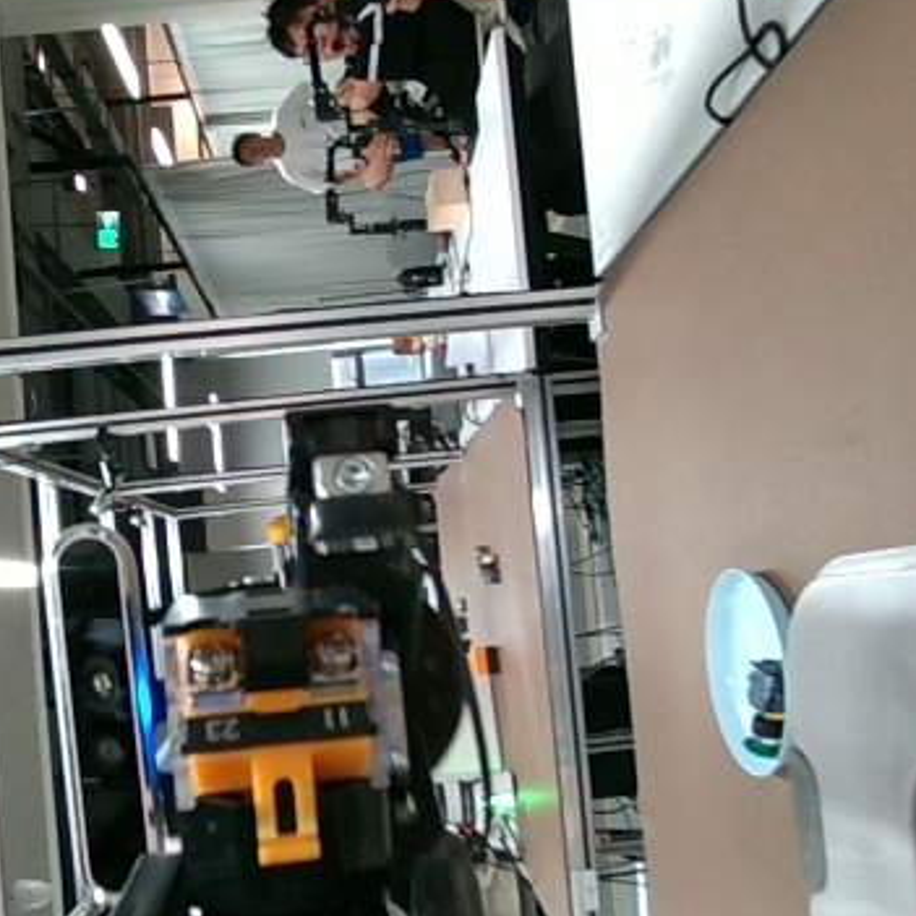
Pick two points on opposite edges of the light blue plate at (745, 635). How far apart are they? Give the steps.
Physical span ≈ 18.0 cm
Opposite edges: (744, 770), (748, 572)
Span in the image = sqrt((748 - 744)^2 + (770 - 572)^2) = 198 px
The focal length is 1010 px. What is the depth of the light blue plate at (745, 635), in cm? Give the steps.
Depth = focal length * physical span / span in the image = 1010 * 18.0 / 198 = 91.8 cm
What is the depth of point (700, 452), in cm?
103.4
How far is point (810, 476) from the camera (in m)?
0.782
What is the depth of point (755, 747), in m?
0.883
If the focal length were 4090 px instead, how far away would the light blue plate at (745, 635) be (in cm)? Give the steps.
Depth = focal length * physical span / span in the image = 4090 * 18.0 / 198 = 371.8 cm
